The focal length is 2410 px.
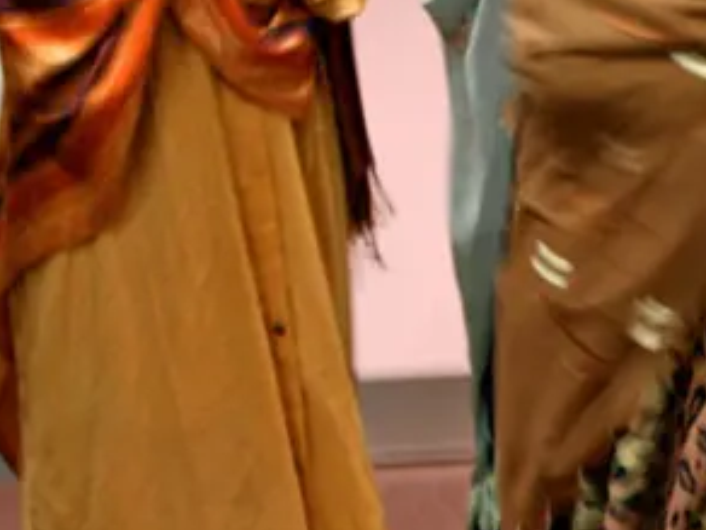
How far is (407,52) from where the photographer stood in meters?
5.25

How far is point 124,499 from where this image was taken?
3.33m

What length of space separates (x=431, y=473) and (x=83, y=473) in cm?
202

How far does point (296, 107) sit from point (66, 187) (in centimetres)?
33

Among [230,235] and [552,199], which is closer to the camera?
[552,199]

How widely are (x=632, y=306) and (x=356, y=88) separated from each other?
1889mm

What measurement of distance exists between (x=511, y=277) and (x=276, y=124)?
168 cm

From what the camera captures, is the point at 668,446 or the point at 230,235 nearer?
the point at 668,446

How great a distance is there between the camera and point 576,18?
162 centimetres

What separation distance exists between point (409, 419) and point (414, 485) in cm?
24

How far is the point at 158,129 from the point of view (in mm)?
3329

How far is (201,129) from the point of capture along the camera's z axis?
3.33 m

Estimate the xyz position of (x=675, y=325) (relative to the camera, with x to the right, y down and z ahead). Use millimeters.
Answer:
(221, 41, 1644)

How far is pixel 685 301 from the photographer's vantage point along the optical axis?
1640 millimetres

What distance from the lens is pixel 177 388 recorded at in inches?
131

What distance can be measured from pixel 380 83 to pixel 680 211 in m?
3.66

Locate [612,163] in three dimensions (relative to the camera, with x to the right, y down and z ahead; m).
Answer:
(0.18, -0.07, 1.64)

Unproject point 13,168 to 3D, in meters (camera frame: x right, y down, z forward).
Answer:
(-0.46, -0.13, 3.35)

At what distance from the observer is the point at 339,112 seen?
139 inches

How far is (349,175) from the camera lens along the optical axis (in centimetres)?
355
